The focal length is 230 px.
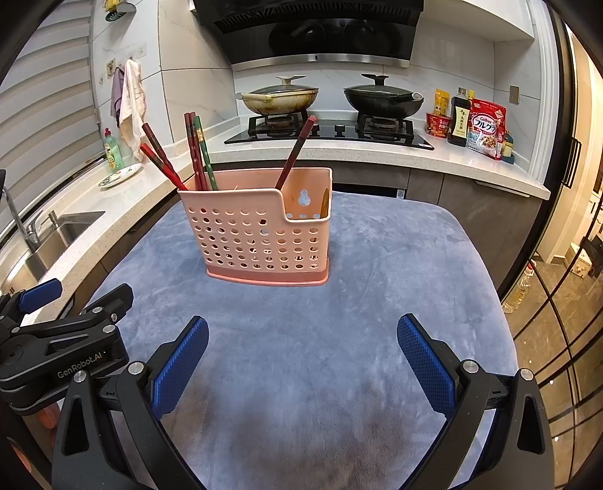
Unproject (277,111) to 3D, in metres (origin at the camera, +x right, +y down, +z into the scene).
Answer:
(-0.100, -0.550, 0.781)

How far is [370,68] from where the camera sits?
857 millimetres

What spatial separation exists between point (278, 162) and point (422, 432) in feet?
2.444

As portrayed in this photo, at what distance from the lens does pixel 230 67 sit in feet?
3.021

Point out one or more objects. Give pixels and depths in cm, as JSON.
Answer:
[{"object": "sauce bottle", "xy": [458, 122], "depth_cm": 70.6}, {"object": "cereal bag", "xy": [486, 130], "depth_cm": 66.0}, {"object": "black wok", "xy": [382, 100], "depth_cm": 65.0}, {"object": "lidded tan pan", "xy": [279, 98], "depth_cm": 72.0}]

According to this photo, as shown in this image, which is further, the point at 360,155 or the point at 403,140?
the point at 403,140

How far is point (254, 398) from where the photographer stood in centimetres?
20.7

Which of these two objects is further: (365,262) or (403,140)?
(403,140)

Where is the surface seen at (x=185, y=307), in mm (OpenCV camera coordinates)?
(-166, 76, 297)

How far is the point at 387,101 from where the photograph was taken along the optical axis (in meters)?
0.646

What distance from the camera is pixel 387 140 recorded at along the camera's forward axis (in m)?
0.707

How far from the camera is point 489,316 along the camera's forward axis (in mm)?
252

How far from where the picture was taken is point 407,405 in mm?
189

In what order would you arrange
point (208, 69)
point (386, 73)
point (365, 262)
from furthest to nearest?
1. point (386, 73)
2. point (208, 69)
3. point (365, 262)

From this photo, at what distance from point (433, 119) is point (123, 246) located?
1.246 meters

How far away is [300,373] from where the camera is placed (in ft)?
0.753

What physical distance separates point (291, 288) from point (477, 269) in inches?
12.56

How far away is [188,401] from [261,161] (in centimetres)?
68.5
